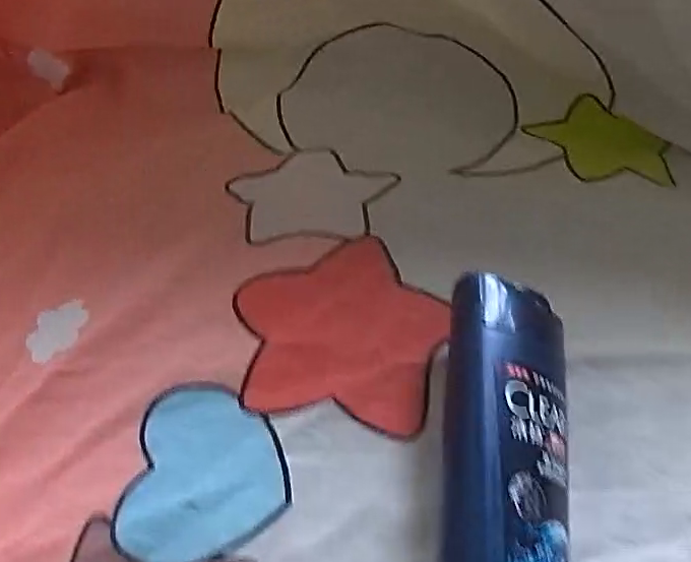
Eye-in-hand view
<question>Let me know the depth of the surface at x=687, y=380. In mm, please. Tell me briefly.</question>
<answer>The surface at x=687, y=380 lies at roughly 190 mm from the camera.</answer>
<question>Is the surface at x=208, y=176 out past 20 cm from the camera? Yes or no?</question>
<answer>yes</answer>
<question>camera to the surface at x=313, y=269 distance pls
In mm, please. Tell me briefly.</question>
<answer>The surface at x=313, y=269 sits 232 mm from the camera.</answer>
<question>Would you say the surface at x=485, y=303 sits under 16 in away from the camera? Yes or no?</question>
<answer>yes</answer>
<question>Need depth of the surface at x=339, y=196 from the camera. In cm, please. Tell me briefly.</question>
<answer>The depth of the surface at x=339, y=196 is 25.3 cm.</answer>
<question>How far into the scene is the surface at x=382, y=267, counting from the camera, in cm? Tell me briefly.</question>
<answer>The range from the camera to the surface at x=382, y=267 is 23.0 cm.</answer>
